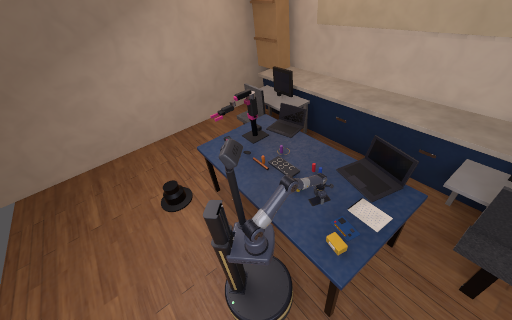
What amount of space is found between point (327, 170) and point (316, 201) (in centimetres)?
52.9

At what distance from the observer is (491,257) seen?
5.580 feet

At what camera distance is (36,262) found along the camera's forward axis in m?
2.671

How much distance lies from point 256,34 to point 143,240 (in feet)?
13.511

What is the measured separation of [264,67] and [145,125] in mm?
2869

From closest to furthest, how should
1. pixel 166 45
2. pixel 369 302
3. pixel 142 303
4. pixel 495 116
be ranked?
pixel 369 302, pixel 142 303, pixel 495 116, pixel 166 45

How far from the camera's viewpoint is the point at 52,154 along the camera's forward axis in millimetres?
3569

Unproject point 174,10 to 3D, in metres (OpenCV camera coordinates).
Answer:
(-1.313, -2.409, 3.679)

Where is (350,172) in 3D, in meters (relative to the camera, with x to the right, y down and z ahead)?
(0.876, 0.116, 2.118)

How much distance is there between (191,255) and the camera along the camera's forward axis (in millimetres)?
2510

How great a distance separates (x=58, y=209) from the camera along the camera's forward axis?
331.7cm

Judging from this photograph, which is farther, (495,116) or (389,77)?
(389,77)

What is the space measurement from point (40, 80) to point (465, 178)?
202.00 inches

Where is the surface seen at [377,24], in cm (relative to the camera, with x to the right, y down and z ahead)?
(162.3, -181.0, 305.1)

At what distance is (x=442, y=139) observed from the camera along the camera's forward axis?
98.06 inches

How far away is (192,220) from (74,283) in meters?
1.329

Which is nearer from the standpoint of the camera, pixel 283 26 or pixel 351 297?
pixel 351 297

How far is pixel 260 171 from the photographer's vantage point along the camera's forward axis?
230.5 centimetres

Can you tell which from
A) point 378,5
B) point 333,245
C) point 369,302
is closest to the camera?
point 333,245

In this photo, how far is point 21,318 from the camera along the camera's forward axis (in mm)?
2206

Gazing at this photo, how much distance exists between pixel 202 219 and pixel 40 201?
270.5cm

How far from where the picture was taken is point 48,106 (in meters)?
3.283
